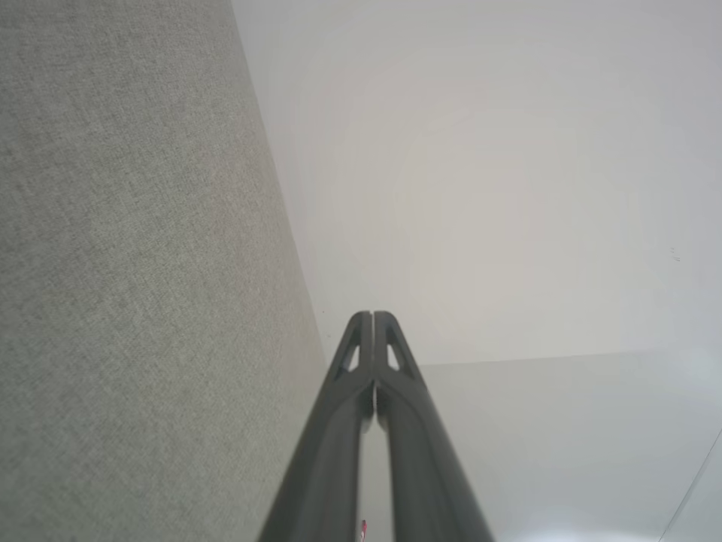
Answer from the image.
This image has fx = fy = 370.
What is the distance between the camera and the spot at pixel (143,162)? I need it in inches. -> 7.9 inches
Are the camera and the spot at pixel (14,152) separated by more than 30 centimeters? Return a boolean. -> false
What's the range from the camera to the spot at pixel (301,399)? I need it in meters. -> 0.428 meters
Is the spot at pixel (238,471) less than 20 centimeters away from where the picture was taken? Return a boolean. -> false
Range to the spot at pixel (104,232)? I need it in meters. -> 0.175 meters
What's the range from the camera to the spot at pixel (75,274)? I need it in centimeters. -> 16.0 centimeters
